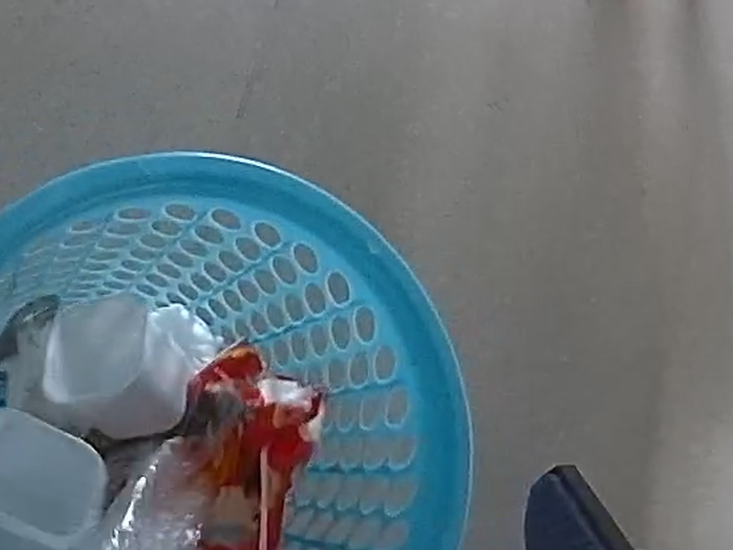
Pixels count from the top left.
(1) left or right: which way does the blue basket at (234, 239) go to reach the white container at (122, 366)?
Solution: left
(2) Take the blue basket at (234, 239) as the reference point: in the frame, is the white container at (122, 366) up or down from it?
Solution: down
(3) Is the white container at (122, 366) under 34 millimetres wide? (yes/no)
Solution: No
